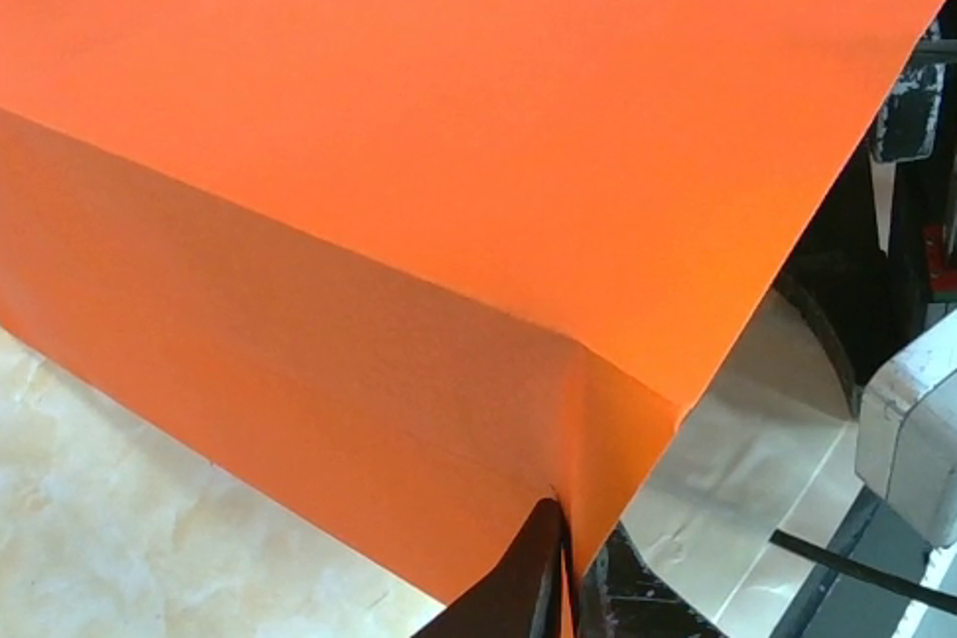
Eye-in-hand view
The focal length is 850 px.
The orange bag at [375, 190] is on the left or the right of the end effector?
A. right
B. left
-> B. left
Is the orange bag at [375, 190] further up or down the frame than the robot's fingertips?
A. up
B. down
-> A. up
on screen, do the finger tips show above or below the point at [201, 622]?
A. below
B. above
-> B. above
